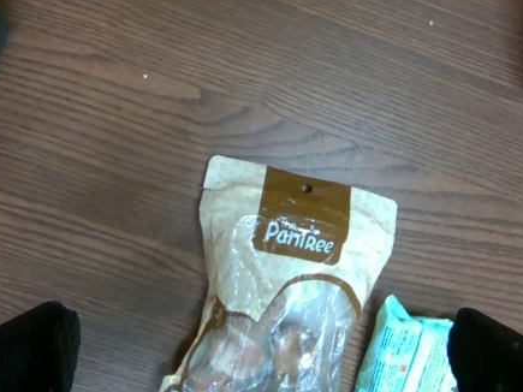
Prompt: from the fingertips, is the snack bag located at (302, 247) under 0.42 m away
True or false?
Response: True.

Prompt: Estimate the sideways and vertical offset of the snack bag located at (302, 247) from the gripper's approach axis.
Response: 0.031 m right; 0.092 m down.

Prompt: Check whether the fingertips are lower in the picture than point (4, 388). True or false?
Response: False.

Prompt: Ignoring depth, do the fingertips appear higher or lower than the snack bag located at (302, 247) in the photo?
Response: Lower.

